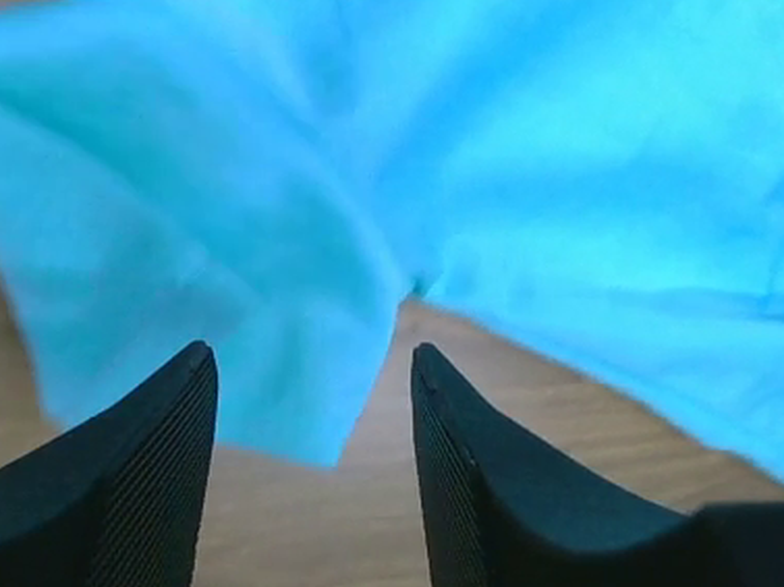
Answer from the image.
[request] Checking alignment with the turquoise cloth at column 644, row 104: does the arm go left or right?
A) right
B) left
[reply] A
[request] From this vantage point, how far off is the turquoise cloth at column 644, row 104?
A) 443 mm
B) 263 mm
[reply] B
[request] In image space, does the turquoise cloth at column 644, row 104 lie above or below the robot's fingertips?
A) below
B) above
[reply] B
